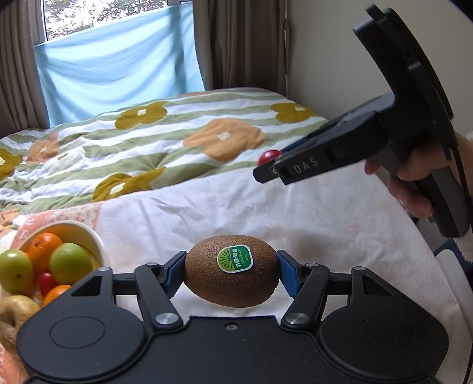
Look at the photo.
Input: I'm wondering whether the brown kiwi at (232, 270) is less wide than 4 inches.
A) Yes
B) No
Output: A
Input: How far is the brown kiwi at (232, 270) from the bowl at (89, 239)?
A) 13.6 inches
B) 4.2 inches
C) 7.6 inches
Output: C
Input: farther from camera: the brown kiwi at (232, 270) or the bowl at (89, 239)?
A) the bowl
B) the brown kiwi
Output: A
